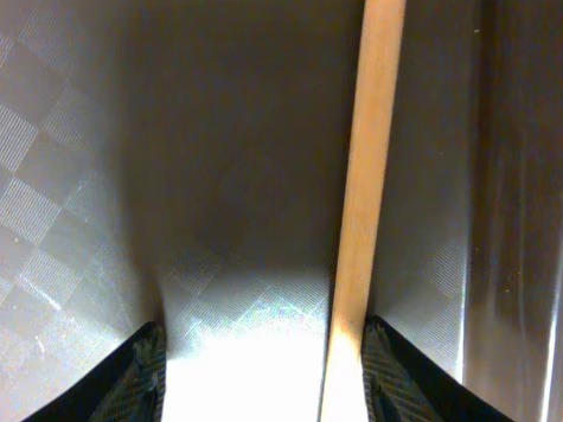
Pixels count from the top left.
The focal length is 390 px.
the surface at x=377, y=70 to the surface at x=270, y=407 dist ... 90 millimetres.
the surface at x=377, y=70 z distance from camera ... 81 millimetres.
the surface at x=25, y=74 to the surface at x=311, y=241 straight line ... 73 millimetres.
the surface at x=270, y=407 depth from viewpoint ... 106 millimetres.
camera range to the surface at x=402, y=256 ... 95 millimetres.
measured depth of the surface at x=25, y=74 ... 79 millimetres.
